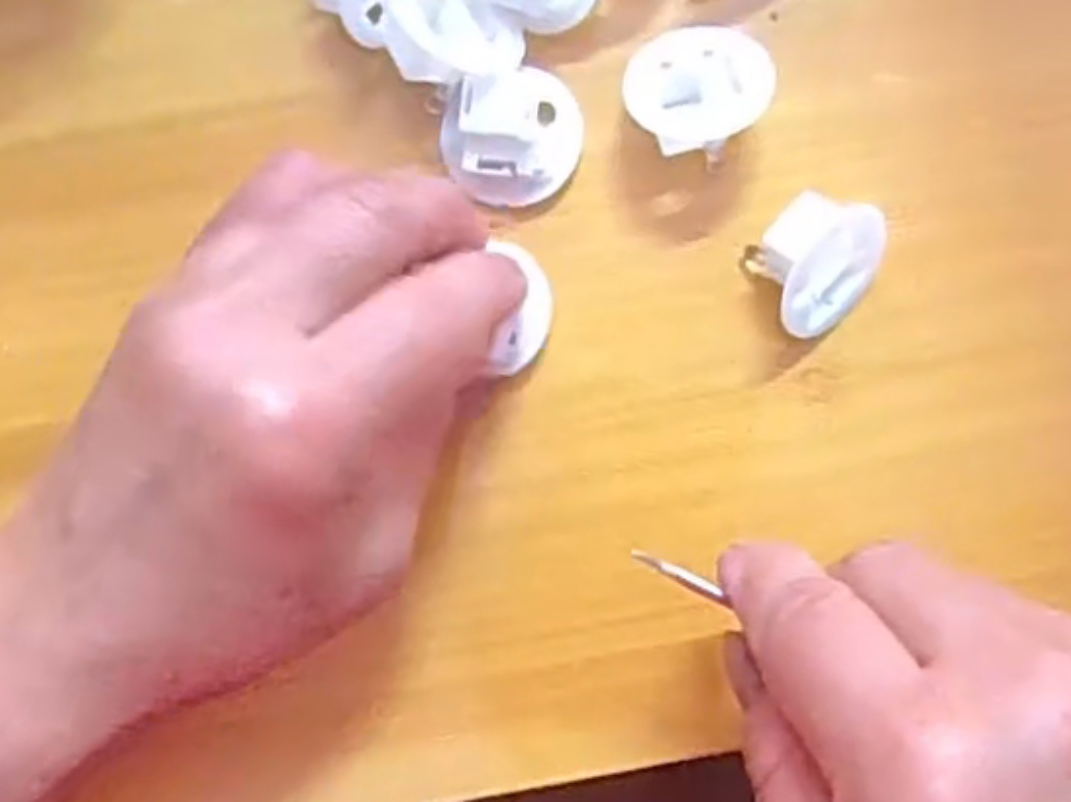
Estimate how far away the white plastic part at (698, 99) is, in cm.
28.8
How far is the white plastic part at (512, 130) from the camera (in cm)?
28.5
